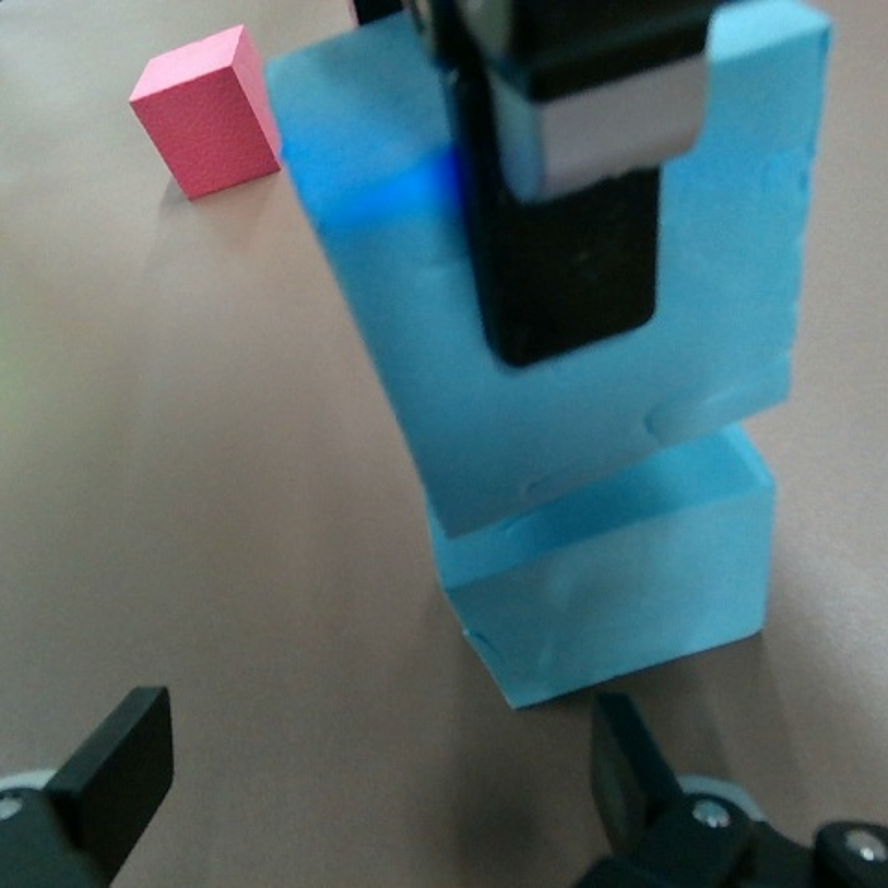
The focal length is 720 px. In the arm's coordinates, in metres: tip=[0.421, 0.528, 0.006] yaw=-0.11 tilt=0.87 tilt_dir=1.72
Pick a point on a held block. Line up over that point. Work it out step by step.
Held block: pixel (374, 315)
Where the gripper would land: (413, 734)
Offset right in the image ≈ 0.033 m (measured parallel to the ground, though from here the point appears left of the landing spot)
Offset up in the image ≈ 0.007 m
Image right, in the arm's axes = (cos(yaw), sin(yaw)) = (cos(-0.11), sin(-0.11)) = (0.994, -0.110)
Image up, in the arm's axes = (-sin(yaw), cos(yaw)) = (0.110, 0.994)
Move = offset right × image right + offset up × image up = 0.033 × (0.994, -0.110) + 0.007 × (0.110, 0.994) = (0.034, 0.003) m
New position = tip + move = (0.421, 0.528) + (0.034, 0.003) = (0.455, 0.531) m
Length of the move = √(0.034² + 0.003²) = 0.034 m
Lined up to begin with (within 0.02 m)? 0.034 ≥ 0.02, so no
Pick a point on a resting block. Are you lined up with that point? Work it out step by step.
Resting block: pixel (615, 583)
Where the gripper would land: (413, 734)
Offset right in the image ≈ 0.055 m
Offset up in the image ≈ 0.009 m
Image right, in the arm's axes = (cos(yaw), sin(yaw)) = (cos(-0.11), sin(-0.11)) = (0.994, -0.110)
Image up, in the arm's axes = (-sin(yaw), cos(yaw)) = (0.110, 0.994)
Move = offset right × image right + offset up × image up = 0.055 × (0.994, -0.110) + 0.009 × (0.110, 0.994) = (0.056, 0.003) m
New position = tip + move = (0.421, 0.528) + (0.056, 0.003) = (0.477, 0.531) m
Length of the move = √(0.056² + 0.003²) = 0.056 m
Lined up (within 0.02 m)? 0.056 ≥ 0.02, so no
